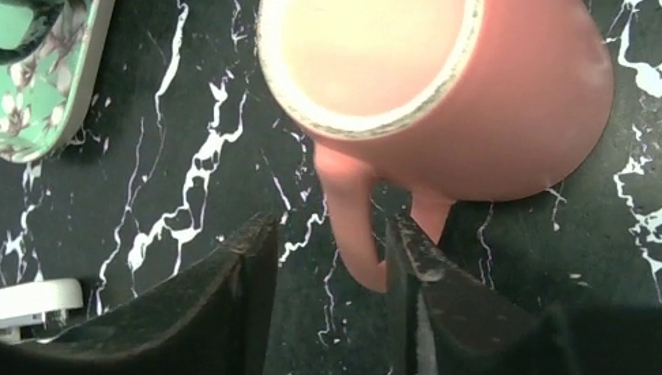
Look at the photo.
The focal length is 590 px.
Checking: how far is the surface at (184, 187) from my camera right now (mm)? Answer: Maybe 298 mm.
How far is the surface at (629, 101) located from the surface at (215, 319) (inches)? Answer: Best guess: 6.2 in.
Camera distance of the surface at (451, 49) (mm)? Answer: 120 mm.
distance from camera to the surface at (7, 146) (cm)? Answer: Approximately 35.5 cm.
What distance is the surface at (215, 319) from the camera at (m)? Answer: The camera is 0.102 m from the surface at (215, 319).
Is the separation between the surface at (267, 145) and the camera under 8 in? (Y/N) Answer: N
